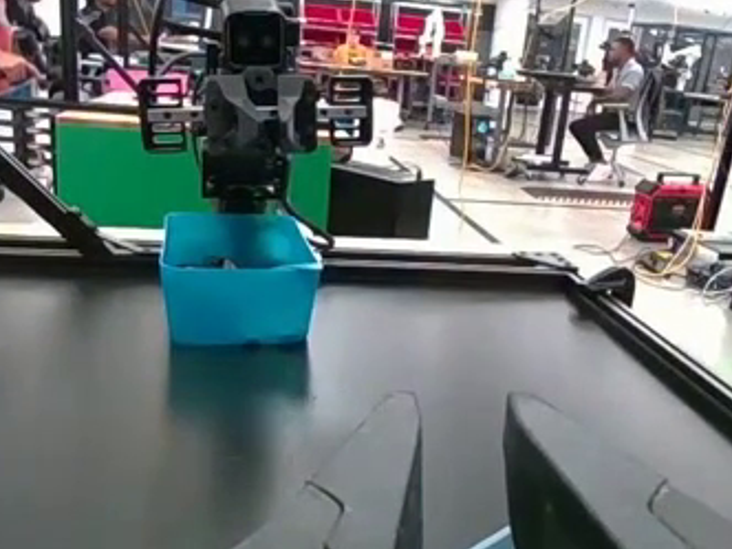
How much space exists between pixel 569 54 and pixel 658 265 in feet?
5.31

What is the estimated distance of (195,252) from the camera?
0.72 m

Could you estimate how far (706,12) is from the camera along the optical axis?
4.79 meters

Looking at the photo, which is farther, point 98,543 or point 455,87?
point 455,87

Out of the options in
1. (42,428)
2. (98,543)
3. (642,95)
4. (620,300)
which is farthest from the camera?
(642,95)

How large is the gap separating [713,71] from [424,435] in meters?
5.15

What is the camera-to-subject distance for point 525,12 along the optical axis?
16.130ft

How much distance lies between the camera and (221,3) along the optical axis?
1.948 feet

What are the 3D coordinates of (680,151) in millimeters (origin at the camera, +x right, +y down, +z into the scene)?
(2214, -865, 5047)

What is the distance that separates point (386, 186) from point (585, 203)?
6.548ft

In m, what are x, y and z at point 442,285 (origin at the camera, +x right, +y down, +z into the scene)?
(0.087, 0.013, 0.819)

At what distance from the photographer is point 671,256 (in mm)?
4350

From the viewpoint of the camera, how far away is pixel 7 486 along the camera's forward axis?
405 mm

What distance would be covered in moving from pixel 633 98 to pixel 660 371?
4789 mm

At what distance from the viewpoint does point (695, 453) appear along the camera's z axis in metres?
0.49

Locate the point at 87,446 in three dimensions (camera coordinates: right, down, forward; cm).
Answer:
(-17.4, 10.8, 44.8)

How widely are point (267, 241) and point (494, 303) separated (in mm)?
249

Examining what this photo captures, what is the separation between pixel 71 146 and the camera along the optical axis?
2.15 m

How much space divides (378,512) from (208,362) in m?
0.53

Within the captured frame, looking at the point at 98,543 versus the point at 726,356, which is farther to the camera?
the point at 726,356

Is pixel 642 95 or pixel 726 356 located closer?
pixel 726 356

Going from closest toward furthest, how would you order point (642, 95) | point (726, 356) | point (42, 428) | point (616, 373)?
point (42, 428) → point (616, 373) → point (726, 356) → point (642, 95)

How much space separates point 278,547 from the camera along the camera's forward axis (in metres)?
0.06
